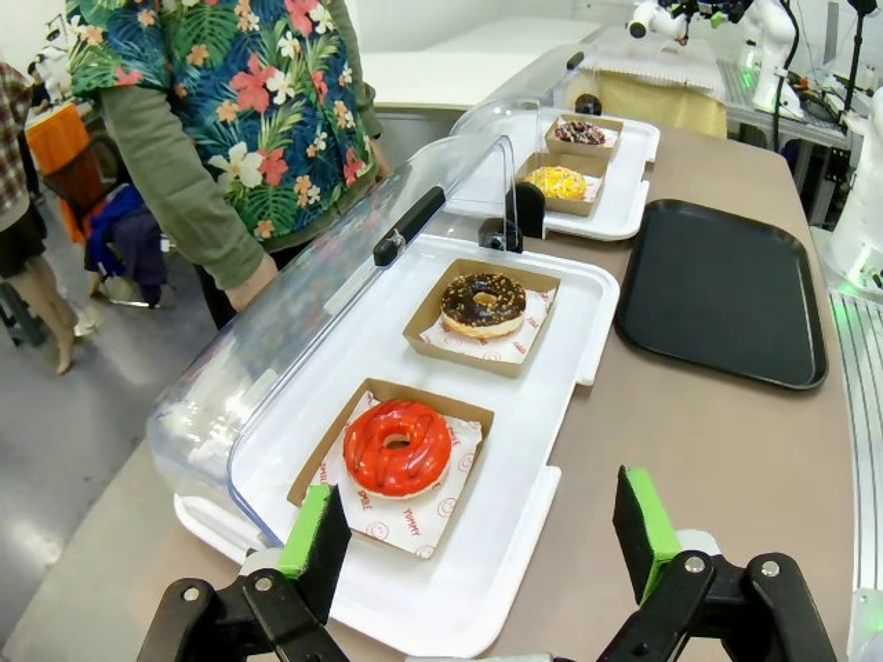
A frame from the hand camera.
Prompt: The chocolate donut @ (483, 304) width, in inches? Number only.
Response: 3.6

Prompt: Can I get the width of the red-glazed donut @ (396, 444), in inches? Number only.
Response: 3.7

